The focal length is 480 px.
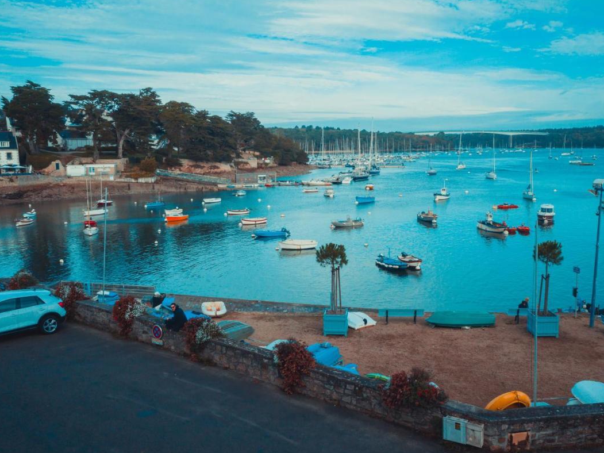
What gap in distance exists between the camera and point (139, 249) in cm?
4437

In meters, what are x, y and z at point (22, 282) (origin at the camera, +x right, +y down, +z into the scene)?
(-9.20, 1.84, 16.42)

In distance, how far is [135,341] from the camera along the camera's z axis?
489 inches

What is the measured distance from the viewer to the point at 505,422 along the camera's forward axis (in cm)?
705

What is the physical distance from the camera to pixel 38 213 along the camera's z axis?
2479 inches

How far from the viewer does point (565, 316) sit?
18305 mm

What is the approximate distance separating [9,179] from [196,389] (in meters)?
77.5

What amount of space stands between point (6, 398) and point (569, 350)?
14492 millimetres

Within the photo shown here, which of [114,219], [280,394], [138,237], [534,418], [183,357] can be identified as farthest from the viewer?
[114,219]

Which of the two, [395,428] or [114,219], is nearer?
[395,428]

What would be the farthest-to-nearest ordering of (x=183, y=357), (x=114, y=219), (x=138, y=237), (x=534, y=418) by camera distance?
1. (x=114, y=219)
2. (x=138, y=237)
3. (x=183, y=357)
4. (x=534, y=418)

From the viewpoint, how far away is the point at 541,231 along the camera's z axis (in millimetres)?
50755

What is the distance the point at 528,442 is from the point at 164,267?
112ft

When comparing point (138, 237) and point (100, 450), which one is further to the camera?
point (138, 237)

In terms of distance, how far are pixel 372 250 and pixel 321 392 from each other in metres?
34.4

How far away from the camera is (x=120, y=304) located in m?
12.7

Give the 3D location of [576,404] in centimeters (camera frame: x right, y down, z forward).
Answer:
(433, 281, 748)

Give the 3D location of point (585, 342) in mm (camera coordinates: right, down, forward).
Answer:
(8956, 3673, 14931)

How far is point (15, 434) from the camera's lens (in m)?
8.07

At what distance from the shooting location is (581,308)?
2341cm

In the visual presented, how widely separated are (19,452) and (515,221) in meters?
58.1

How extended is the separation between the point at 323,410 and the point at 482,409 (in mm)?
2717

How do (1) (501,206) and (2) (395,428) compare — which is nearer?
(2) (395,428)
